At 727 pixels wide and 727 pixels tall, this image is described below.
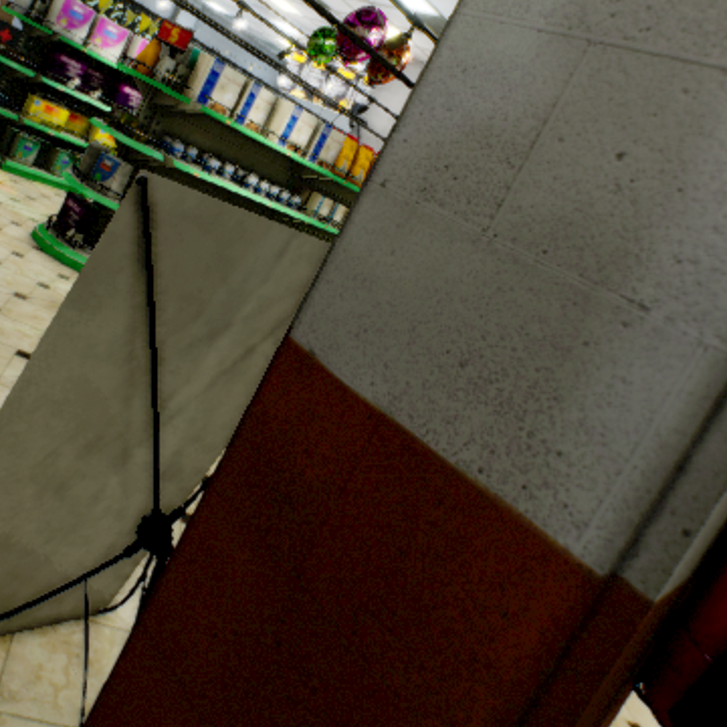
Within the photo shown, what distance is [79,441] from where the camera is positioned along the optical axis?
1.79m

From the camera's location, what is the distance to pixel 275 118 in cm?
655

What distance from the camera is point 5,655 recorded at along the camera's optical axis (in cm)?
218

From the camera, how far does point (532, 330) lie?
914 mm

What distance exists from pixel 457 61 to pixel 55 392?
4.10 ft

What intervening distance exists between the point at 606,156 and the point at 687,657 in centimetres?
72

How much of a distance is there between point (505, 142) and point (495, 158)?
0.03 meters

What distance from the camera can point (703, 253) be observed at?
80 centimetres

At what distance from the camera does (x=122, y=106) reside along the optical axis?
850 centimetres

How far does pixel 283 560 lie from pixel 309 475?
145 millimetres

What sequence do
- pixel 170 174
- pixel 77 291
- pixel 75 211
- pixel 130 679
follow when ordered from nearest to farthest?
pixel 130 679 < pixel 77 291 < pixel 75 211 < pixel 170 174

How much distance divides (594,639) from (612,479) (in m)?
0.21

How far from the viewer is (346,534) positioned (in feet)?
3.46

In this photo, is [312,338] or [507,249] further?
[312,338]

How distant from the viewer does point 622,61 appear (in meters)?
0.87

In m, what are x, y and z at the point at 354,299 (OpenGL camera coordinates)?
(-0.02, 0.11, -1.09)

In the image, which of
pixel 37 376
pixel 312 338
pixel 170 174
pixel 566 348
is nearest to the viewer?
pixel 566 348

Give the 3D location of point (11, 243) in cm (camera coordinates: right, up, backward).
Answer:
(-325, 110, -558)

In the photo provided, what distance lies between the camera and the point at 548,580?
0.88 metres

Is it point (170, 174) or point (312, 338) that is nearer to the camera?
point (312, 338)

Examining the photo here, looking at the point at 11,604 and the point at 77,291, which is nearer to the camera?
the point at 77,291

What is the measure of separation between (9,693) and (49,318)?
10.2 ft

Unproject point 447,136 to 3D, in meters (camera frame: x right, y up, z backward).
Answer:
(0.13, 0.37, -1.01)
